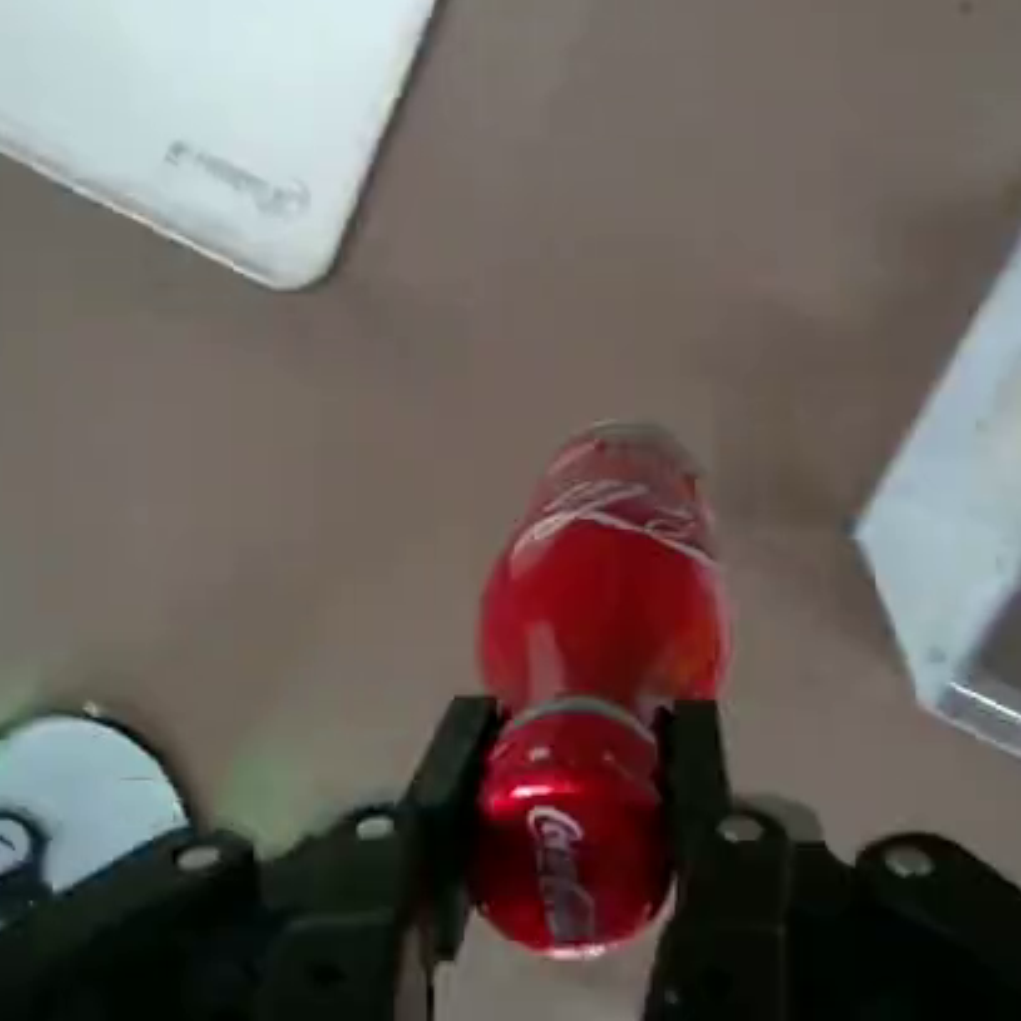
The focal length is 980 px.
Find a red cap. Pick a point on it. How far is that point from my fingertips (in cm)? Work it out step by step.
Where the fingertips would meet: pixel (587, 748), depth ≈ 15.6 cm
Red cap: pixel (570, 851), depth ≈ 12.4 cm
Ahead = object depth - fingertip depth = 12.4 - 15.6 = -3.2 cm
Right of the fingertips ≈ 0.0 cm
Down from the fingertips ≈ 0.3 cm
Straight-line distance = √(ahead² + right² + down²) = √((-3.2)² + 0.0² + 0.3²) = 3.2 cm
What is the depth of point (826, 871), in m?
0.108
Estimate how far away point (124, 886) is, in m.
0.099
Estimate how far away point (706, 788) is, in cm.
12.1
